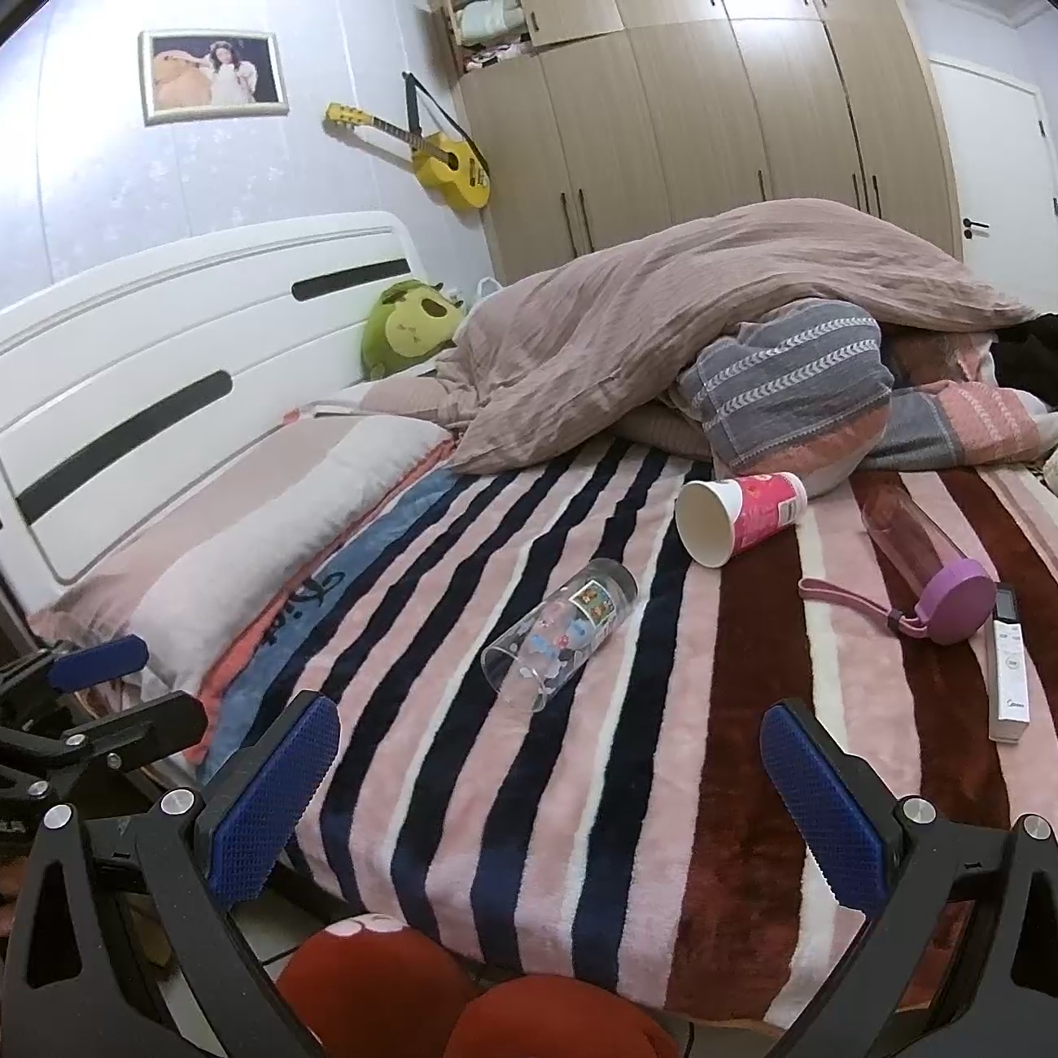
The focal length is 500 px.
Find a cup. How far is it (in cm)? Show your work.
Position in the image: (720, 519)
Edge pixels: (737, 478), (745, 549)
Size in the image = sqrt((745 - 737)**2 + (549 - 478)**2) = 71 px
Actual size ~ 6.4 cm
Depth = focal length * actual size / size in the image = 500 * 6.4 / 71 = 45.1 cm
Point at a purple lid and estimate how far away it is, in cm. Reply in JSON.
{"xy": [955, 604], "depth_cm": 28.1}
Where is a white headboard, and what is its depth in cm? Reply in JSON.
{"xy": [160, 413], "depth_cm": 70.9}
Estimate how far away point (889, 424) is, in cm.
53.0
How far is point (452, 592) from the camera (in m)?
0.505
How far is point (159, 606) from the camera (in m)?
0.412
